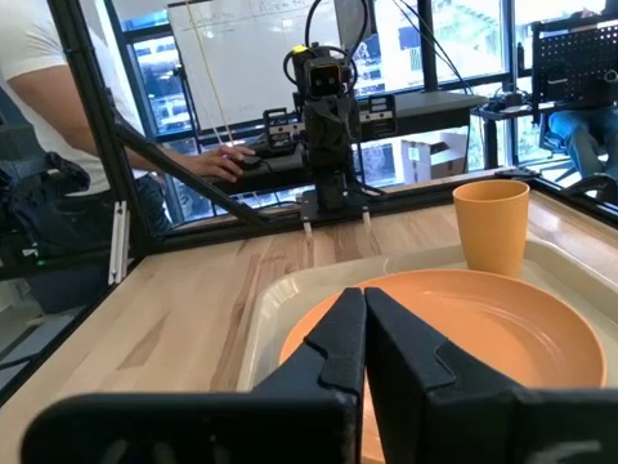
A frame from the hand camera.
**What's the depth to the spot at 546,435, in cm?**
3.4

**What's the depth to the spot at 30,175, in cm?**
78.5

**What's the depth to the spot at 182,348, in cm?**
46.4

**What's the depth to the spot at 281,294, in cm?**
50.6

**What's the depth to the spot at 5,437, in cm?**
37.5

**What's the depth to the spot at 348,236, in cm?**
69.1

